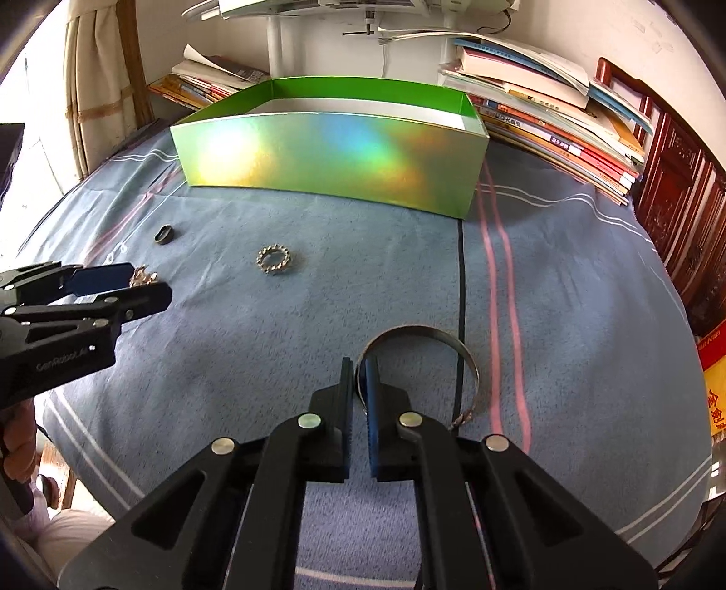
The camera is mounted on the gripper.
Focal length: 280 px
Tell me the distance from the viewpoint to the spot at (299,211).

Close to 20.8 centimetres.

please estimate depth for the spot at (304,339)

Estimated at 14.1 centimetres.

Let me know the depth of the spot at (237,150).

19.6 centimetres from the camera.

